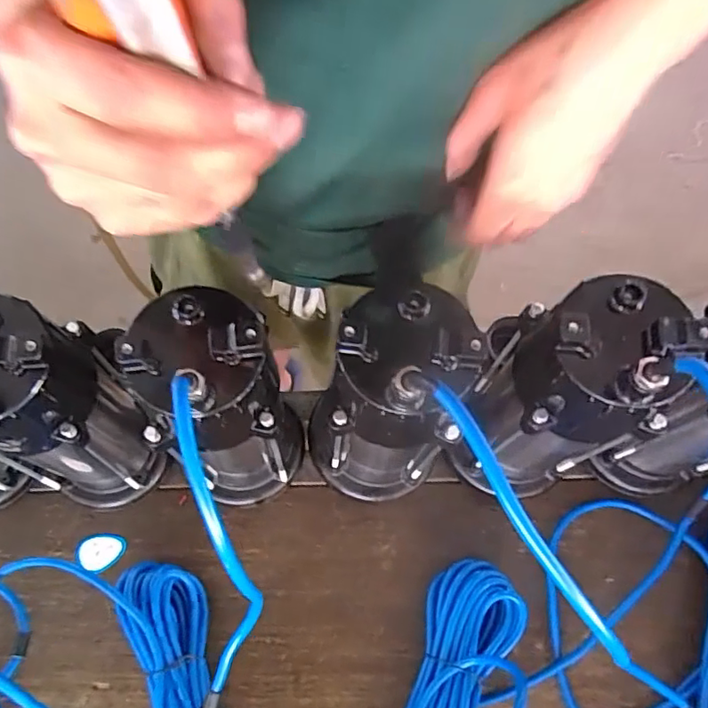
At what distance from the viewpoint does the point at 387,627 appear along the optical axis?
47.6 centimetres

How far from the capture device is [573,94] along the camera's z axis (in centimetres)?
32.3

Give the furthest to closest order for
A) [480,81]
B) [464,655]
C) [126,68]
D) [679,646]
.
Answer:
[679,646] > [464,655] > [480,81] > [126,68]

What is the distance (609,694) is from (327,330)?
1.439 feet

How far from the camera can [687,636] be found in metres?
0.482

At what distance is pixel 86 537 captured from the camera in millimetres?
490

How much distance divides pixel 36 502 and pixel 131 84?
1.524ft

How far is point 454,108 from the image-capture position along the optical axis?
35.8 centimetres

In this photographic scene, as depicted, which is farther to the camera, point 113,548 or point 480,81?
point 113,548

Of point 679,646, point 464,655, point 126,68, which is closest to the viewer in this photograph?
point 126,68

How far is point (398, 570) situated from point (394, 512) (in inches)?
2.16

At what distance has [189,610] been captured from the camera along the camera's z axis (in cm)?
43.4

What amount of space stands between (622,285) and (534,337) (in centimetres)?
6.1

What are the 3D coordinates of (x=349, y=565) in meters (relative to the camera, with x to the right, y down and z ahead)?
(-0.005, 0.204, 0.499)

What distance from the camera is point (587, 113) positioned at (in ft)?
1.071

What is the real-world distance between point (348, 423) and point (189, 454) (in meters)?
0.129

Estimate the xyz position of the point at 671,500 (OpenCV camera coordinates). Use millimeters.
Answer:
(295, 143, 526)

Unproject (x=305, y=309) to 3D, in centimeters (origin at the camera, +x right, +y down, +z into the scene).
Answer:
(-5.2, -3.9, 56.8)

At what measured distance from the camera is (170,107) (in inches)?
7.21

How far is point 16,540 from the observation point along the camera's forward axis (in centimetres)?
48.2

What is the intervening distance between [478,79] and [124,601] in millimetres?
447

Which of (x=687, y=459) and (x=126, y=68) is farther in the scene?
(x=687, y=459)

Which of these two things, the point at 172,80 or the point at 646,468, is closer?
the point at 172,80
